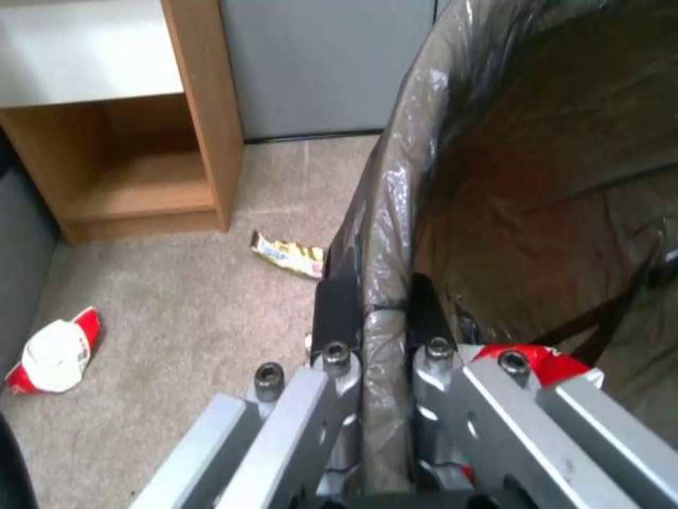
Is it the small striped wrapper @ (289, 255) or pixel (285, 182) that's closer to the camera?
The small striped wrapper @ (289, 255)

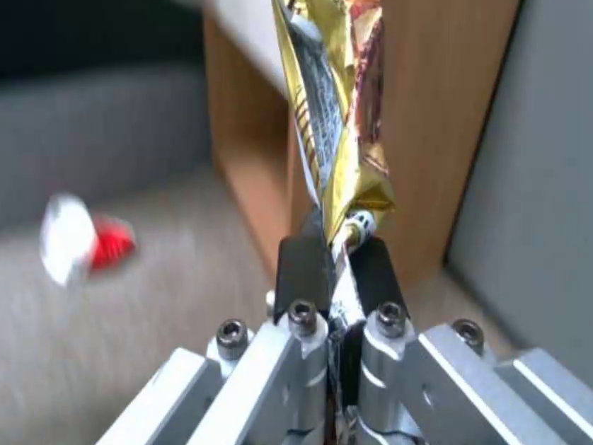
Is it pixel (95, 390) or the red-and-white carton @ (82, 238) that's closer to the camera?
Pixel (95, 390)

